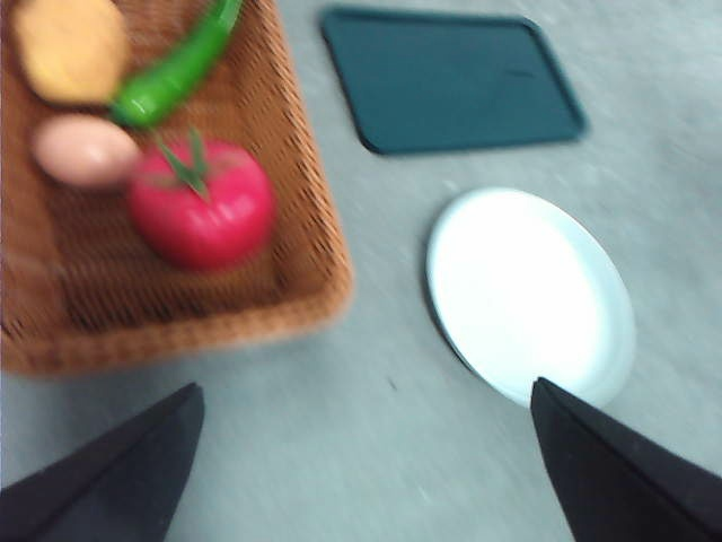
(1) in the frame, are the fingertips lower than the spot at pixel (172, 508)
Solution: no
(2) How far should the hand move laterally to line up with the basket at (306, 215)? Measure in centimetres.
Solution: 4.3 cm to the left
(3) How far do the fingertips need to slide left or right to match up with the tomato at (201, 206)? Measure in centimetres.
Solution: 9.4 cm to the left
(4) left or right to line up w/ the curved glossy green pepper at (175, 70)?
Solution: left
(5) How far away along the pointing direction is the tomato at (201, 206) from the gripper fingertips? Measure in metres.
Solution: 0.174 m
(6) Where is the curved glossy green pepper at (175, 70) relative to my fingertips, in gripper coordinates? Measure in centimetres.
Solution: 13.6 cm to the left / 7.7 cm up / 28.0 cm forward
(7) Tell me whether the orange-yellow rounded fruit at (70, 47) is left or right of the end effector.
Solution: left
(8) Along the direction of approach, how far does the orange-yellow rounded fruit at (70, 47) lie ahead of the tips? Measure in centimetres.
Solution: 23.5 cm
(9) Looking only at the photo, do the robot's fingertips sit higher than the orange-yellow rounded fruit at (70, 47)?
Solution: no
